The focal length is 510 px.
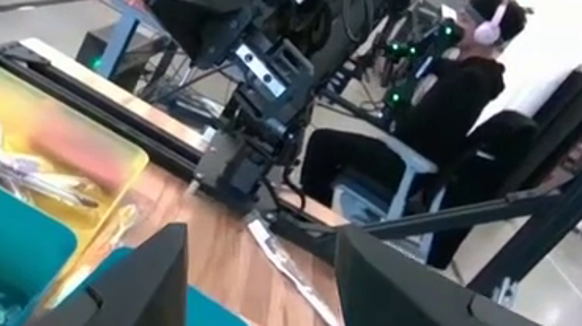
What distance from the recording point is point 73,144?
53.1 cm

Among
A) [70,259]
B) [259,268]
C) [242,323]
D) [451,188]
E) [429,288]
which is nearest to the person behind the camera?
[429,288]

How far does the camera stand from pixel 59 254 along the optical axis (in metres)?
0.354

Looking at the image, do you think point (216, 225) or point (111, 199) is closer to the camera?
point (111, 199)

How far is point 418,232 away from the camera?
0.699 metres

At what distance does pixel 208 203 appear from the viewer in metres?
0.665

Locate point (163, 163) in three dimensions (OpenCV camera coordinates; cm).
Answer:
(-17.4, 0.0, 67.6)

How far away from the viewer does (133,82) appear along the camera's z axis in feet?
7.723

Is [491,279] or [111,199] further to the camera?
[491,279]

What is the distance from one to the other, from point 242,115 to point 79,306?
0.592 metres

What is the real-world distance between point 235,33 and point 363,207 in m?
1.883

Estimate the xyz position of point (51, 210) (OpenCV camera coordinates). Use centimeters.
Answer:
(-23.0, 4.5, 46.2)

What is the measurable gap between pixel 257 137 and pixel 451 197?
1.519 meters

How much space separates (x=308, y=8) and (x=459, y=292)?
49.9 cm

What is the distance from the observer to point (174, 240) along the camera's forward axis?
0.306ft

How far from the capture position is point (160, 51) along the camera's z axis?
8.680ft

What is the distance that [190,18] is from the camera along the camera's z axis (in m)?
0.367
